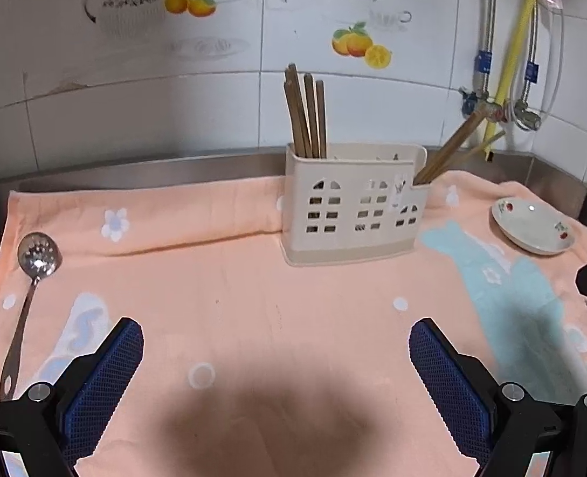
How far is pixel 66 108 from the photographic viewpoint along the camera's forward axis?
33.4 cm

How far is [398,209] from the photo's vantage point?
0.41 m

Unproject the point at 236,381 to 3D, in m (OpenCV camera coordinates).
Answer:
(-0.049, 0.125, 0.269)

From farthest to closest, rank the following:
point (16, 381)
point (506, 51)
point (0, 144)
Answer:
point (506, 51) > point (0, 144) > point (16, 381)

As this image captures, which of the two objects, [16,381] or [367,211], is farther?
[367,211]

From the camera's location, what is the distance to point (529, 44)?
1.424 ft

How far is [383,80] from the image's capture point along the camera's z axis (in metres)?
0.45

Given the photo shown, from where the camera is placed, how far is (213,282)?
0.38 meters

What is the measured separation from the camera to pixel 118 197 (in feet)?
1.28

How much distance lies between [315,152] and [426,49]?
0.980ft

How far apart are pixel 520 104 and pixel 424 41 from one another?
0.840 feet

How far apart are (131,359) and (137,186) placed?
357 millimetres

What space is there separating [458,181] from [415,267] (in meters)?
0.23

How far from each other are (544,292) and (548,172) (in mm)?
363

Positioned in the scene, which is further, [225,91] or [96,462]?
[225,91]

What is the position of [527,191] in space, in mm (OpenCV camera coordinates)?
(502, -96, 577)

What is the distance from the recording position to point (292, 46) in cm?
38.6

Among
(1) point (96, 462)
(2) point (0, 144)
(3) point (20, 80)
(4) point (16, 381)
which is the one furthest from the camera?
(2) point (0, 144)

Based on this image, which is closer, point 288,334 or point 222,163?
point 288,334

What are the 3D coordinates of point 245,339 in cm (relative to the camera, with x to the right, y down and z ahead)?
(-4.6, 9.9, 31.2)

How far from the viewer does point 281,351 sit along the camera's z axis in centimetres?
30.4

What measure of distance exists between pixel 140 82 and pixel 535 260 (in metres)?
0.65

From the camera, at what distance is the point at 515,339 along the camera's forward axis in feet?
1.03
